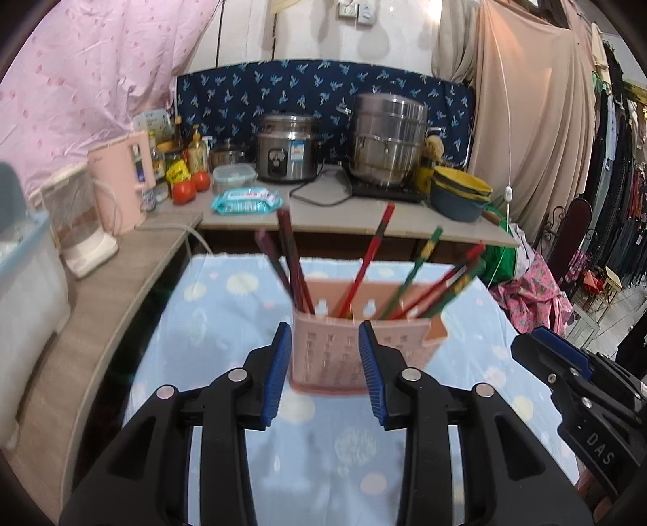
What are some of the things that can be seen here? There are a pink basket, red and green sticks, metal cookers, bottles, a pink pitcher-like appliance, a tablecloth and hanging clothes.
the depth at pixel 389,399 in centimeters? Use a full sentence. Along the camera's viewing axis, pixel 389,399 is 6.8cm out.
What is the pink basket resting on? The light blue tablecloth
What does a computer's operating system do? It manages the computer's hardware and lets other programs run on it.
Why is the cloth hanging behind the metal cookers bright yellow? The cloth behind the cookers isn't yellow; it is dark blue with a light pattern.
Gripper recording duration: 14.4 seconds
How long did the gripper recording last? The gripper recording lasted 14.4 seconds.
